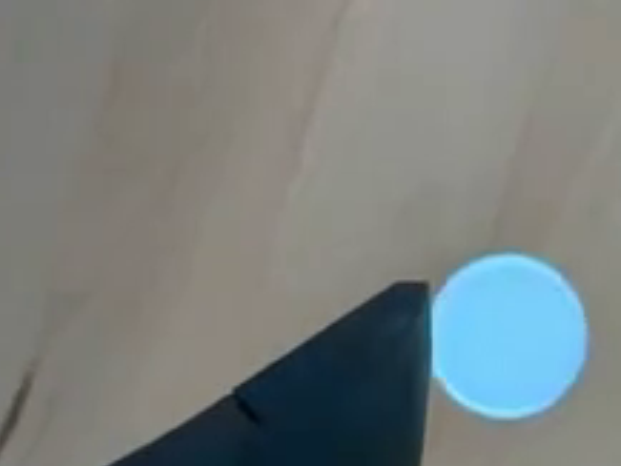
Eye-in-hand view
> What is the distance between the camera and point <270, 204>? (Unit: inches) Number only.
8.5
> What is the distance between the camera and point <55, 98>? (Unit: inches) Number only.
8.7
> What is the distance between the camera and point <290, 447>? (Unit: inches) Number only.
2.7
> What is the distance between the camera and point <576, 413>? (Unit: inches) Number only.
8.1
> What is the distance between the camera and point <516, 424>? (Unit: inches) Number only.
8.2
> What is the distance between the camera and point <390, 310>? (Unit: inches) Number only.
3.9
